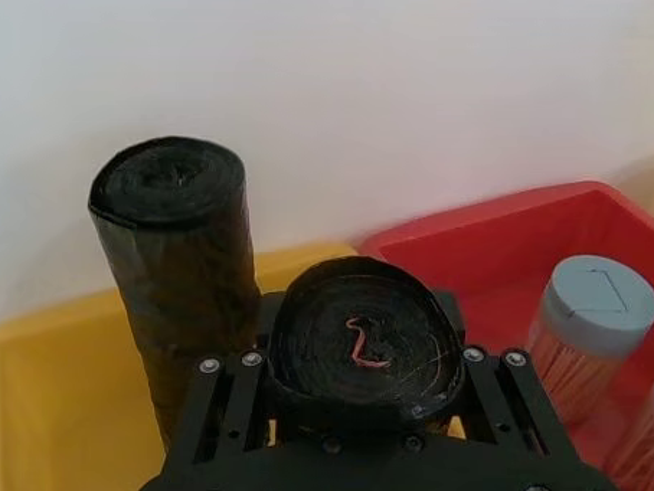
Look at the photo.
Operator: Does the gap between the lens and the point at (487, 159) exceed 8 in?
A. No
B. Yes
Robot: B. Yes
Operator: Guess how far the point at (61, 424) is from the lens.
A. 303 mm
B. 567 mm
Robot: A. 303 mm
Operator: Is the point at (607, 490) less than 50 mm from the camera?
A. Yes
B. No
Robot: B. No
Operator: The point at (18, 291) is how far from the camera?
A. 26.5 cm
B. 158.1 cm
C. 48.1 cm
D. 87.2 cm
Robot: A. 26.5 cm
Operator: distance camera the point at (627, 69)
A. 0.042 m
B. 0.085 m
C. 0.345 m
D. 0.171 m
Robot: C. 0.345 m
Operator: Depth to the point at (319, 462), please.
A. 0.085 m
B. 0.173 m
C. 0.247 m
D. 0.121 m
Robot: D. 0.121 m
